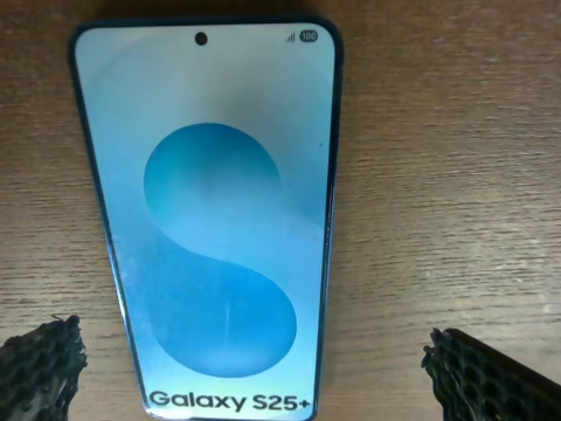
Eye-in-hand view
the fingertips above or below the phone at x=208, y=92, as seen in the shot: below
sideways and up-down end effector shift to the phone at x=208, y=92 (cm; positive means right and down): -1.4, -5.5
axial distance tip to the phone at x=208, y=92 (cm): 4.1
